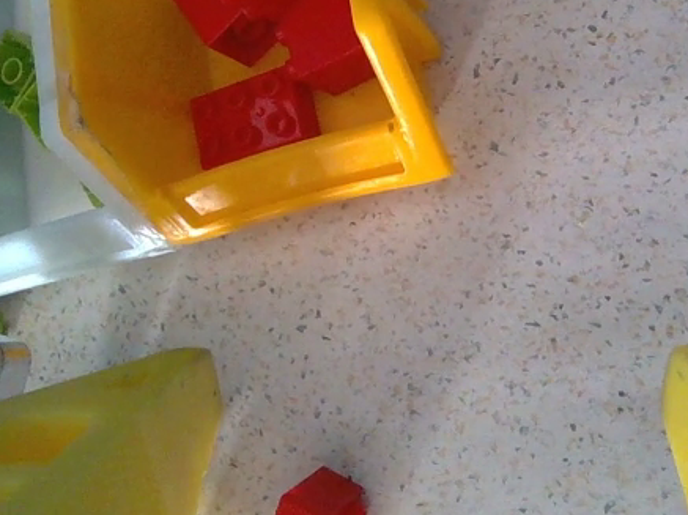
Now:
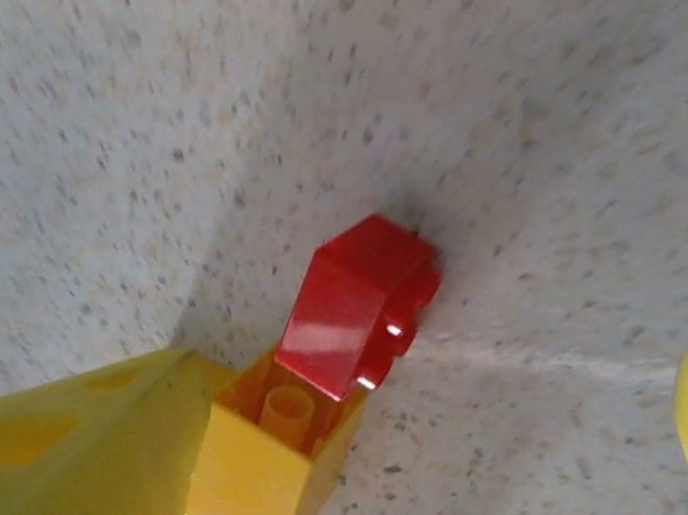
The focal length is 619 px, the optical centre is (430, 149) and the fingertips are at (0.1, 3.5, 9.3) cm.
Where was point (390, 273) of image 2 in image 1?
[332, 509]
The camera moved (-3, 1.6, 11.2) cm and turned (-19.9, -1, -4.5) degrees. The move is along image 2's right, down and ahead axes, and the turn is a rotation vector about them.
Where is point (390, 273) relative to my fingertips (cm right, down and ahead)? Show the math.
Same point in image 1: (332, 509)
Lens distortion: too large to triangulate
Depth by eye: about 13.9 cm
Right of the camera = (x - centre x) * depth / focal length = (390 - 430) * 13.9 / 619 = -0.9 cm
Down from the camera = (y - centre y) * depth / focal length = (273 - 149) * 13.9 / 619 = 2.8 cm
From the fingertips = (right, down, depth) - fingertips = (-0.9, 2.8, 13.9) - (0.1, 3.5, 9.3) = (-1.0, -0.7, 4.6) cm
Between the fingers? no
